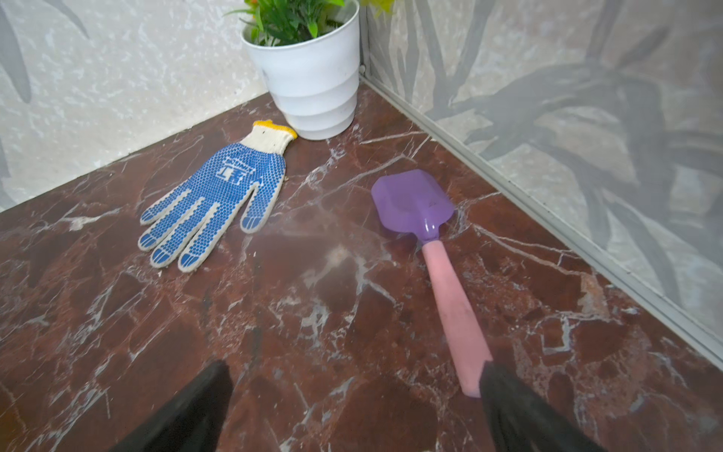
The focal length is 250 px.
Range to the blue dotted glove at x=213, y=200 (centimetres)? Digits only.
30.7
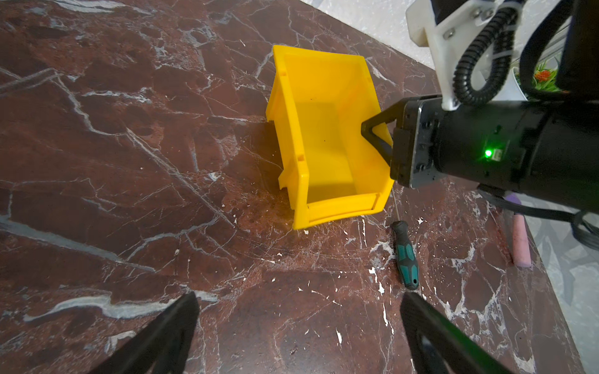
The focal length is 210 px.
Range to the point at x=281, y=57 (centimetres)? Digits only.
22.5
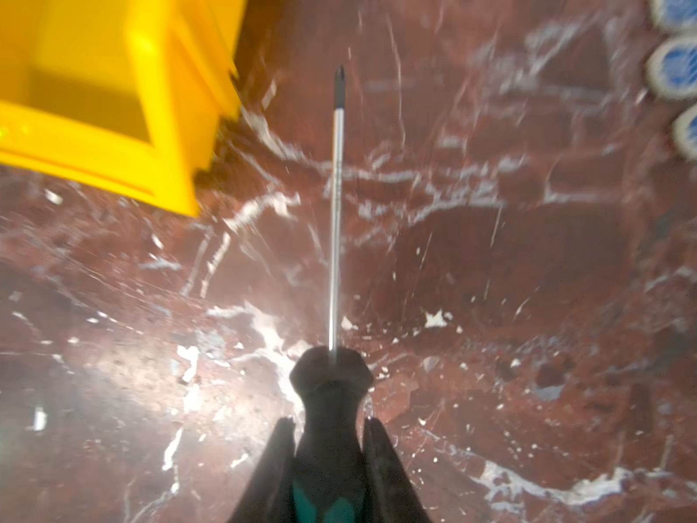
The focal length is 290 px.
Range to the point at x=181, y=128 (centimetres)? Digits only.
10.8
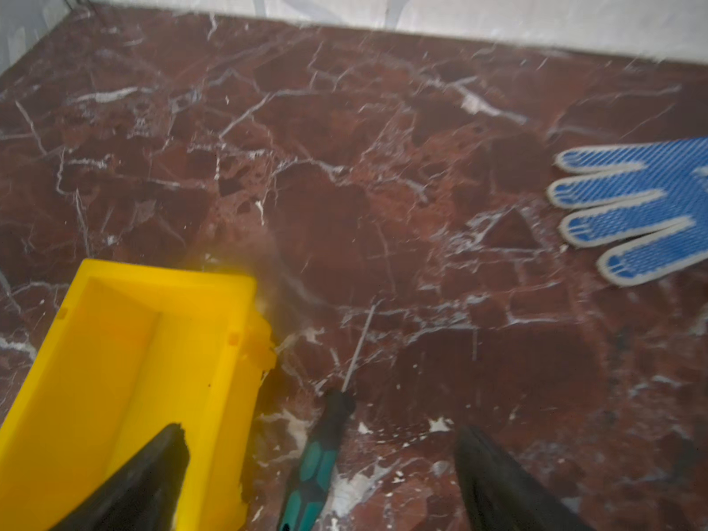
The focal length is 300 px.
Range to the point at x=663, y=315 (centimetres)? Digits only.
23.7
